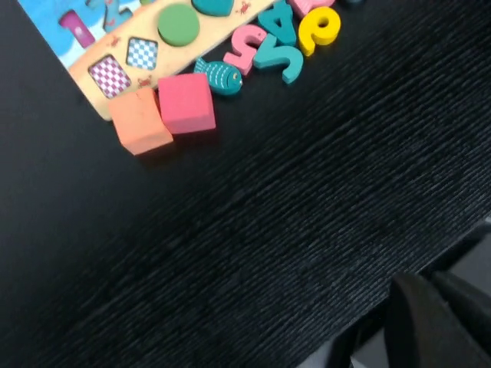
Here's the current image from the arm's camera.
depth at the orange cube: 14 inches
